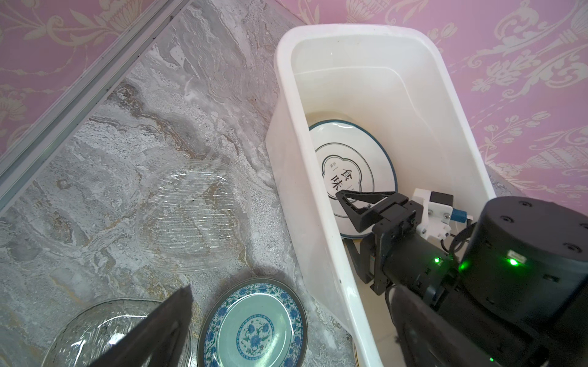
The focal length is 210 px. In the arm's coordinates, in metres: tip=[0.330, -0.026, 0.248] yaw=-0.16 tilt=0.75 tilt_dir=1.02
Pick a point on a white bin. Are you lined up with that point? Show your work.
White bin: at (368, 75)
Spot straight below the gripper: (236, 251)
Error right in the picture ≈ 0.163 m
Error up in the picture ≈ 0.234 m
Picture right, in the arm's axes = (cos(yaw), sin(yaw)) = (cos(-0.16), sin(-0.16)) = (0.987, -0.159)
Picture up, in the arm's axes = (-sin(yaw), cos(yaw)) = (0.159, 0.987)
Move = error right * picture right + error up * picture up = 0.163 * (0.987, -0.159) + 0.234 * (0.159, 0.987) = (0.198, 0.205) m
Target = tip + move = (0.330, -0.026) + (0.198, 0.205) = (0.528, 0.179) m
Distance to move = sqrt(0.198^2 + 0.205^2) = 0.285 m
Lined up (within 0.02 m)? 0.285 >= 0.02, so no
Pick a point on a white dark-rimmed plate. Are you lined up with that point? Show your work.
White dark-rimmed plate: at (352, 157)
Spot straight below the gripper: (236, 251)
Error right in the picture ≈ 0.180 m
Error up in the picture ≈ 0.141 m
Picture right, in the arm's axes = (cos(yaw), sin(yaw)) = (cos(-0.16), sin(-0.16)) = (0.987, -0.159)
Picture up, in the arm's axes = (-sin(yaw), cos(yaw)) = (0.159, 0.987)
Move = error right * picture right + error up * picture up = 0.180 * (0.987, -0.159) + 0.141 * (0.159, 0.987) = (0.200, 0.111) m
Target = tip + move = (0.330, -0.026) + (0.200, 0.111) = (0.530, 0.085) m
Distance to move = sqrt(0.200^2 + 0.111^2) = 0.229 m
Lined up (within 0.02 m)? 0.229 >= 0.02, so no
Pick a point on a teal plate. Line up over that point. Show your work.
Teal plate: at (254, 329)
Spot straight below the gripper: (236, 251)
Error right in the picture ≈ 0.030 m
Error up in the picture ≈ -0.103 m
Picture right, in the arm's axes = (cos(yaw), sin(yaw)) = (cos(-0.16), sin(-0.16)) = (0.987, -0.159)
Picture up, in the arm's axes = (-sin(yaw), cos(yaw)) = (0.159, 0.987)
Move = error right * picture right + error up * picture up = 0.030 * (0.987, -0.159) + (-0.103) * (0.159, 0.987) = (0.013, -0.106) m
Target = tip + move = (0.330, -0.026) + (0.013, -0.106) = (0.343, -0.132) m
Distance to move = sqrt(0.013^2 + (-0.106)^2) = 0.107 m
Lined up already (within 0.02 m)? 0.107 >= 0.02, so no
